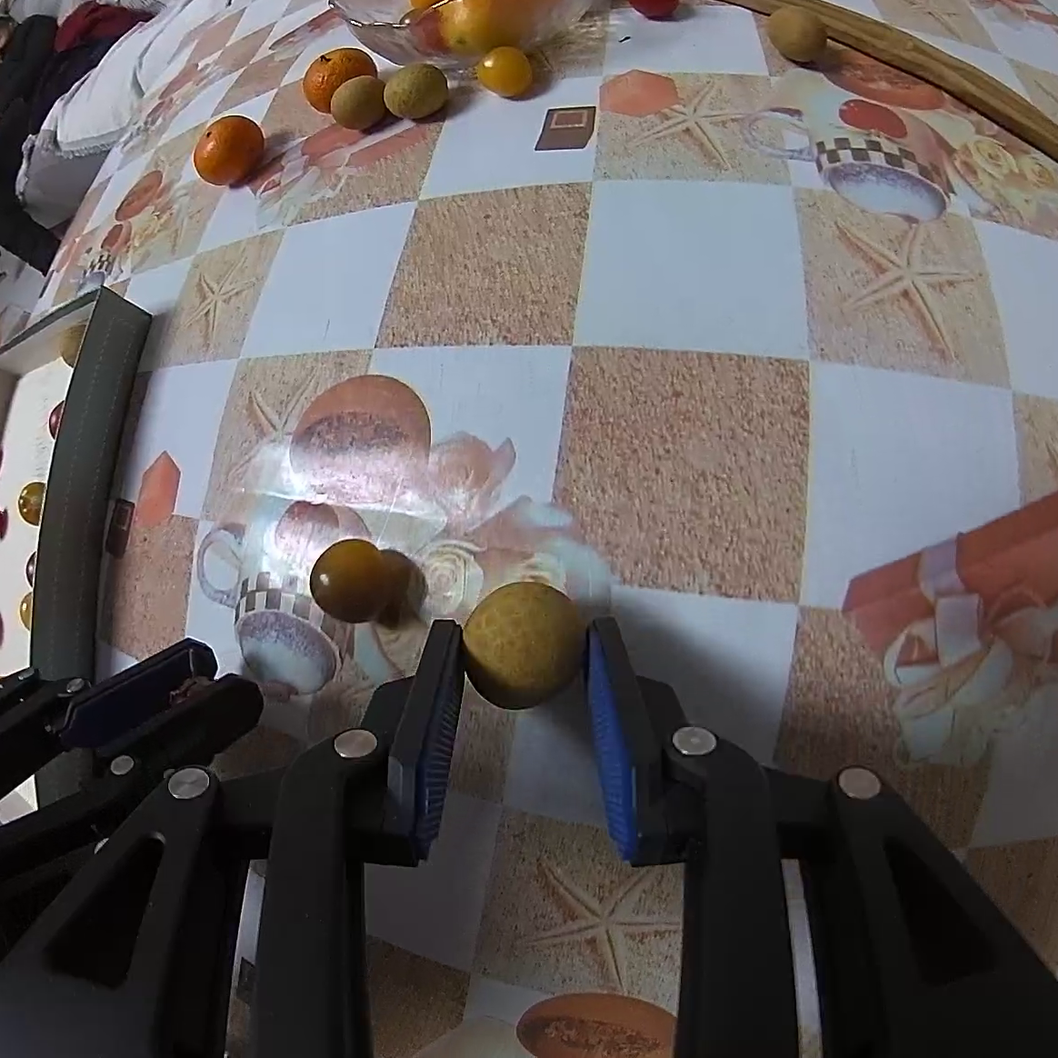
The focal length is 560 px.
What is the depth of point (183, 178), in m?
0.256
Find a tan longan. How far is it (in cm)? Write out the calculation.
Pixel: (524, 645)
Endpoints: (525, 581), (525, 709)
Size in the image = 709 - 581 = 128 px
True size ≈ 2.7 cm
Depth = focal length × true size / size in the image = 560 × 2.7 / 128 = 11.8 cm
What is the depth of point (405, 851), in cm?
6.5
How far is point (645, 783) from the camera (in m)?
0.073
